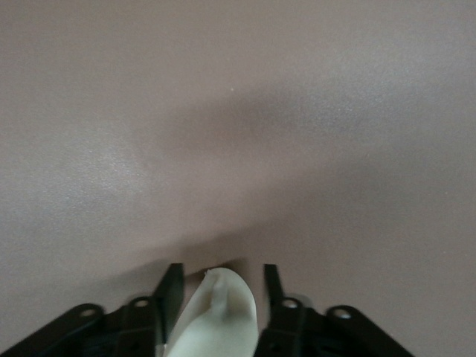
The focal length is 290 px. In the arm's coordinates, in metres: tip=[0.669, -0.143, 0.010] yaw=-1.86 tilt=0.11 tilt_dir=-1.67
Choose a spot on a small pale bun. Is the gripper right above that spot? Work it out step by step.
Small pale bun: pixel (218, 316)
Spot straight below the gripper: (222, 290)
Gap right in the image ≈ -0.003 m
Gap up in the image ≈ -0.006 m
Image right, in the arm's axes = (cos(yaw), sin(yaw)) = (cos(-1.86), sin(-1.86)) = (-0.285, -0.958)
Image up, in the arm's axes = (-sin(yaw), cos(yaw)) = (0.958, -0.285)
Move = gap right × image right + gap up × image up = -0.003 × (-0.285, -0.958) + (-0.006) × (0.958, -0.285) = (-0.005, 0.005) m
Target = tip + move = (0.669, -0.143) + (-0.005, 0.005) = (0.664, -0.138) m
Distance to move = √((-0.005)² + 0.005²) = 0.007 m
Lined up (within 0.02 m)? 0.007 < 0.02, so yes
